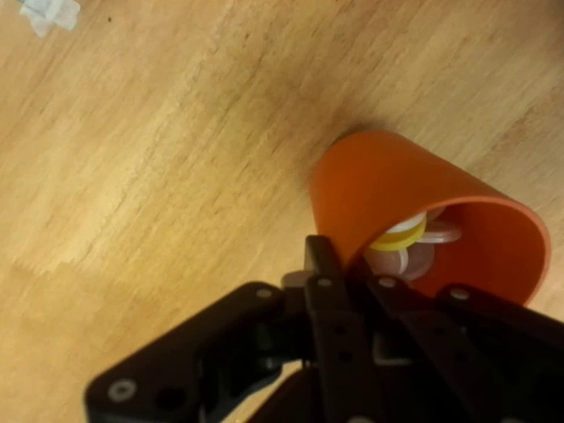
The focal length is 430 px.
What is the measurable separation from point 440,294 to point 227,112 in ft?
0.438

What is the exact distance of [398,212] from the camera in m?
0.144

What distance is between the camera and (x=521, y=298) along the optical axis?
0.174 meters

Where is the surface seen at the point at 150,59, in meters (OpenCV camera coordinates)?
(-0.061, -0.071, 0.196)

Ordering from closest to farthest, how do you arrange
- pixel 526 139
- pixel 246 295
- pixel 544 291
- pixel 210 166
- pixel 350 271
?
pixel 246 295
pixel 350 271
pixel 210 166
pixel 526 139
pixel 544 291

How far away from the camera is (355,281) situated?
5.69 inches

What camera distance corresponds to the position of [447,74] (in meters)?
0.222

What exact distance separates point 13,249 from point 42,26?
12.2 centimetres

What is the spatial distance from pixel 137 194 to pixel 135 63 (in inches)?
2.67

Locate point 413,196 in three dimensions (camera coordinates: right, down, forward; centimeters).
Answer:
(4.3, -0.5, 14.7)

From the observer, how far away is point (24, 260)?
0.235 m

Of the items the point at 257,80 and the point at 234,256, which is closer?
the point at 257,80

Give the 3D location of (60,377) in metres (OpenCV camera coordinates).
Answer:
(-0.149, 0.112, 0.280)

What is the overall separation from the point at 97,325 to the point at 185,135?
138 millimetres

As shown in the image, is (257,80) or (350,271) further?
(257,80)

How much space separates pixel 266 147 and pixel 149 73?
0.068m

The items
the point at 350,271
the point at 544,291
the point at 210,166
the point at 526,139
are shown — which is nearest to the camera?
the point at 350,271

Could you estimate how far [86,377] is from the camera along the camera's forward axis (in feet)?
0.930

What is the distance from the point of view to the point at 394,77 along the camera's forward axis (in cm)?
21.8

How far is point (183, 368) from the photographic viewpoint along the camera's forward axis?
9.0 cm

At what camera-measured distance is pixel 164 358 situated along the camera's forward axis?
93 mm

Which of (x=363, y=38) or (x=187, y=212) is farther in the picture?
(x=187, y=212)

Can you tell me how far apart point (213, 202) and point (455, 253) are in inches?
4.86
